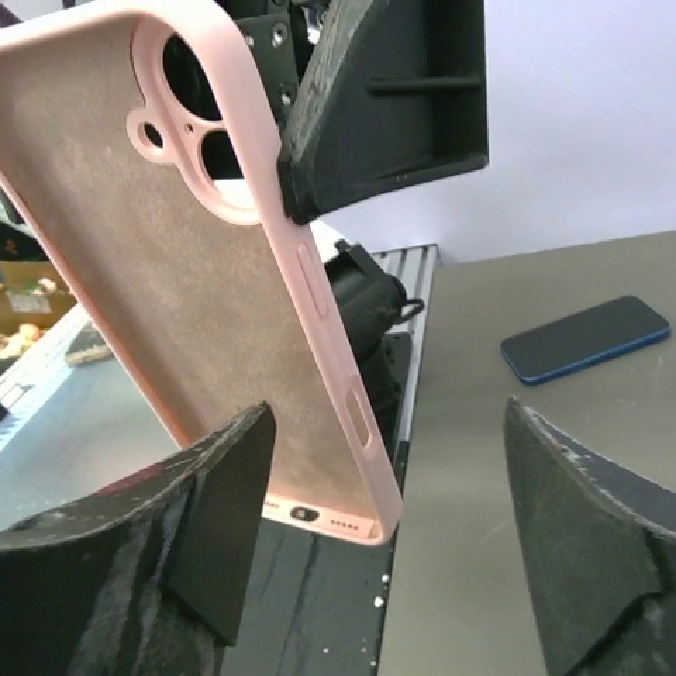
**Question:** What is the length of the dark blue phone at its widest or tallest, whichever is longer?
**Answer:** 15.0cm

